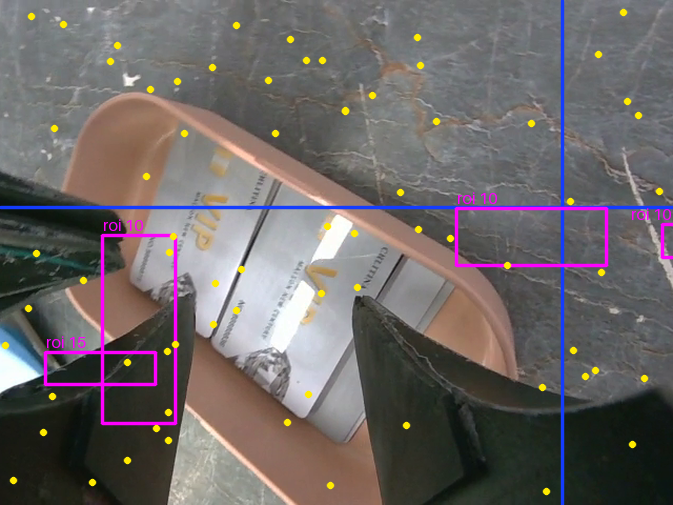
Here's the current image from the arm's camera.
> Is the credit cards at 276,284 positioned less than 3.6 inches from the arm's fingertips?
yes
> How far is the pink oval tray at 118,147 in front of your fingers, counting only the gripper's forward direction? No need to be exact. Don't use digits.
three inches
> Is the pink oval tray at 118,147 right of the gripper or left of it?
left
